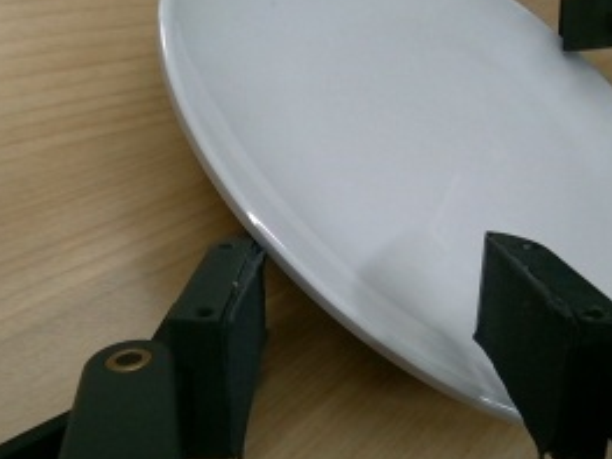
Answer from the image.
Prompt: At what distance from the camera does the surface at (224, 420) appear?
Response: roughly 70 mm

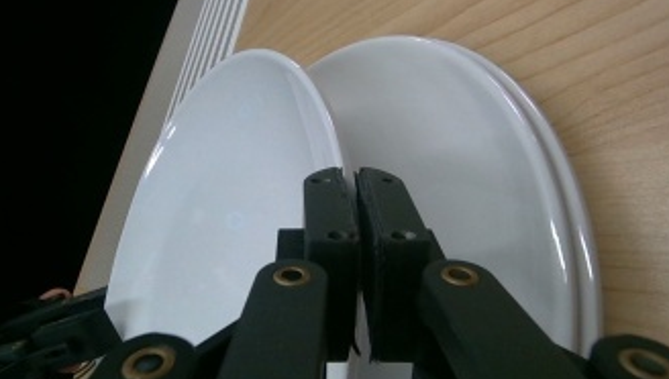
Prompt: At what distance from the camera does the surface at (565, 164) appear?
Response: roughly 99 mm

